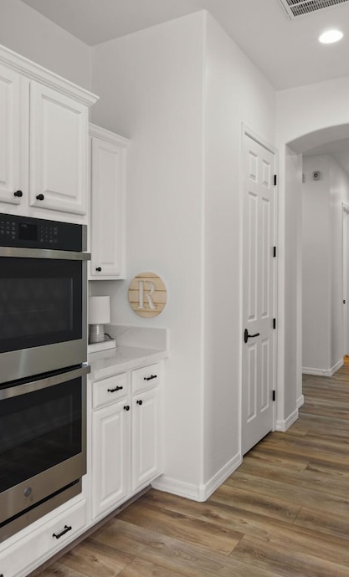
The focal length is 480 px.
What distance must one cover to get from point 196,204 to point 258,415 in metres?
1.85

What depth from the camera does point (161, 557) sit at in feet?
7.62

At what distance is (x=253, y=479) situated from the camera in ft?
10.4

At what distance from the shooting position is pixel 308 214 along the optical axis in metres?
6.43

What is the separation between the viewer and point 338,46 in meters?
3.22

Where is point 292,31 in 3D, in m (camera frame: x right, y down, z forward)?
(0.77, -1.68, 3.02)

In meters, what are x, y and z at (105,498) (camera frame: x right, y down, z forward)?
(-0.35, 1.07, 2.47)

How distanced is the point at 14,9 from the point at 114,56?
0.71 meters

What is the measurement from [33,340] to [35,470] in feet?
1.80

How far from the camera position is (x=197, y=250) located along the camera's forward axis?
2.80 meters

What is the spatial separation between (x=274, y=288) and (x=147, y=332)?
1493 millimetres

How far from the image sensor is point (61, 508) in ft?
7.19

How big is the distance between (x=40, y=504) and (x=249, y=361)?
1871 mm

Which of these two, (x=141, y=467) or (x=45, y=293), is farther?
(x=141, y=467)

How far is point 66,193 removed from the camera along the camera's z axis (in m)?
2.22

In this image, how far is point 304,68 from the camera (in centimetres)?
359

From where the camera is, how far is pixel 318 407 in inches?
191

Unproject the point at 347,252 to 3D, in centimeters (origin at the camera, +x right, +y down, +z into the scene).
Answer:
(277, -59, 755)

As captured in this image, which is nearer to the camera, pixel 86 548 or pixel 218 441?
pixel 86 548

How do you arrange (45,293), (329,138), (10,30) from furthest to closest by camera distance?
(329,138) → (10,30) → (45,293)

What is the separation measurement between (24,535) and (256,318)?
2.21m

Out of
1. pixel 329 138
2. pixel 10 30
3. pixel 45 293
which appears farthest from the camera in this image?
pixel 329 138

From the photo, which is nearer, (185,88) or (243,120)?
(185,88)
